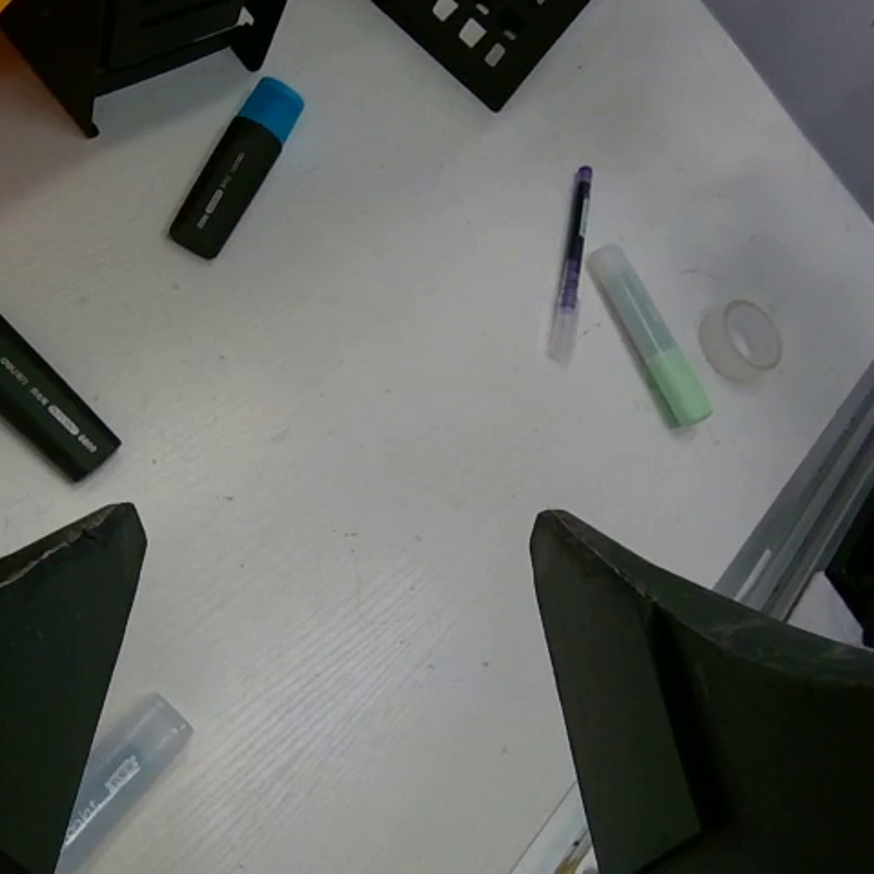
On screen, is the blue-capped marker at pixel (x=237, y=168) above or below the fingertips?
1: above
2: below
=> 1
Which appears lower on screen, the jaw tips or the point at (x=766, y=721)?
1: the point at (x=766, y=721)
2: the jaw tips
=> 1
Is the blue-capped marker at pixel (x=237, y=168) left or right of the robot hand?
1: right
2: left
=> 2
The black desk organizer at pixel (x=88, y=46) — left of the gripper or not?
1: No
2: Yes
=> 2
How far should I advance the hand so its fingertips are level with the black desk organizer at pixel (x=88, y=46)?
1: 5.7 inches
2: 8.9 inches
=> 2
